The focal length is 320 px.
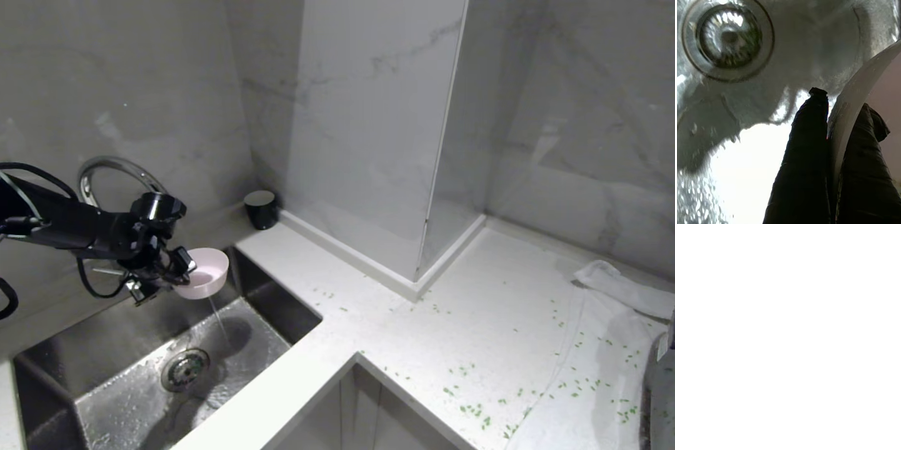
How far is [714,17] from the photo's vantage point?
42.1cm

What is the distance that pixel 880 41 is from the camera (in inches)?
17.61

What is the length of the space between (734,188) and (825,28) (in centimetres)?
26.0

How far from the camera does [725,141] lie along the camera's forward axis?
449 millimetres

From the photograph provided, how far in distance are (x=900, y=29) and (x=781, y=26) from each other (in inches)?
6.40

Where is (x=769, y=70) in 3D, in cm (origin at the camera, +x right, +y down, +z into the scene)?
(-2.6, -5.6, 44.1)

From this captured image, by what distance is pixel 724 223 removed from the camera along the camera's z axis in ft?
1.514

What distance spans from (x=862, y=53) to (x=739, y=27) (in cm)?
17.2

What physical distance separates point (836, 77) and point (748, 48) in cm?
12.8

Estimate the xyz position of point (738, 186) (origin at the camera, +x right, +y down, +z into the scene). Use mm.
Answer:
(-73, 109, 458)

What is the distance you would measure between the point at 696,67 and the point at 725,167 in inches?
5.64

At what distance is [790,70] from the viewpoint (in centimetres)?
44.3

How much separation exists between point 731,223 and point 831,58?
27.9cm

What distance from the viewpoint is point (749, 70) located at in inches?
17.23

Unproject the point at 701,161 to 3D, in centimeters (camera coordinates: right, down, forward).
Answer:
(-12.4, 7.0, 44.9)

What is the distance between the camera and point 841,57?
446 millimetres

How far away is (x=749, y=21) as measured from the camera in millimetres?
427

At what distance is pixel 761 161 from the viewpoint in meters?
0.457
